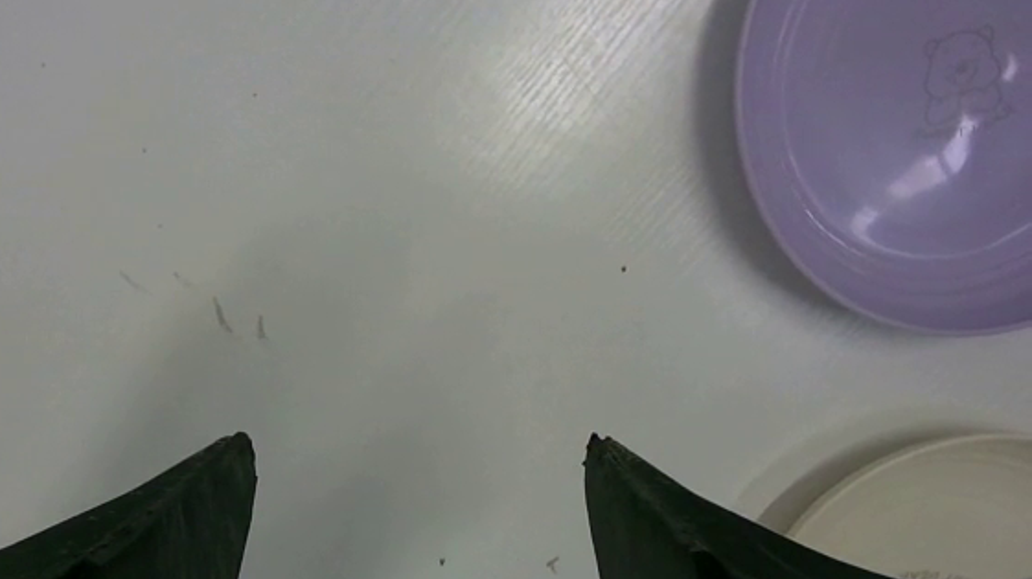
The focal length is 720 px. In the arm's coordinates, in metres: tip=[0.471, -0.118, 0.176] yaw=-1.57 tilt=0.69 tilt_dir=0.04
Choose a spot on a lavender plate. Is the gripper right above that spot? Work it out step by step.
Lavender plate: at (887, 92)
Where the gripper would land: (442, 341)
Error right in the picture: about 0.177 m
Error up in the picture: about 0.100 m
Picture right, in the arm's axes = (cos(yaw), sin(yaw)) = (cos(-1.57), sin(-1.57)) = (0.001, -1.000)
Picture up, in the arm's axes = (-sin(yaw), cos(yaw)) = (1.000, 0.001)
Move = error right * picture right + error up * picture up = 0.177 * (0.001, -1.000) + 0.100 * (1.000, 0.001) = (0.100, -0.177) m
Target = tip + move = (0.471, -0.118) + (0.100, -0.177) = (0.571, -0.295) m
Distance to move = sqrt(0.100^2 + (-0.177)^2) = 0.203 m
Lined up (within 0.02 m)? 0.203 >= 0.02, so no
